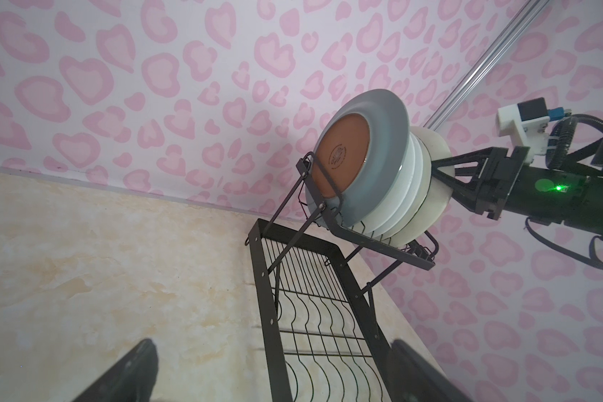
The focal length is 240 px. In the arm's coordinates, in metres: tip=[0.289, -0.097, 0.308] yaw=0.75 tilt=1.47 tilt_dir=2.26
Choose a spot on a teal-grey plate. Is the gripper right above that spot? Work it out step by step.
Teal-grey plate: at (382, 149)
Going straight down, the gripper lands: below the image
Gap right in the image ≈ 0.144 m
Gap up in the image ≈ 0.265 m
Image right, in the arm's axes = (cos(yaw), sin(yaw)) = (cos(0.75), sin(0.75)) = (0.732, 0.682)
Image up, in the arm's axes = (-sin(yaw), cos(yaw)) = (-0.682, 0.732)
Move = gap right × image right + gap up × image up = 0.144 × (0.732, 0.682) + 0.265 × (-0.682, 0.732) = (-0.075, 0.292) m
Goal = tip + move = (0.289, -0.097) + (-0.075, 0.292) = (0.214, 0.195) m
Length of the move = √((-0.075)² + 0.292²) = 0.301 m
Lined up (within 0.02 m)? 0.301 ≥ 0.02, so no
